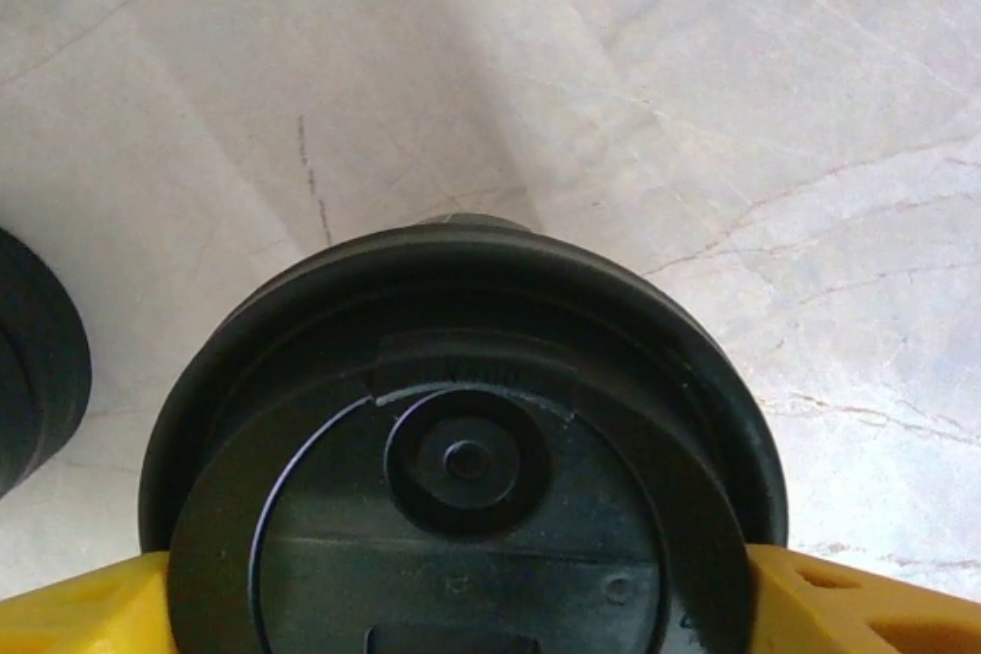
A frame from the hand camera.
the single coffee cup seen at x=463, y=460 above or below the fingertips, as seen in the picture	above
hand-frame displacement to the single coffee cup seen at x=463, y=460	0.1 cm to the right, 2.5 cm up, 0.5 cm back
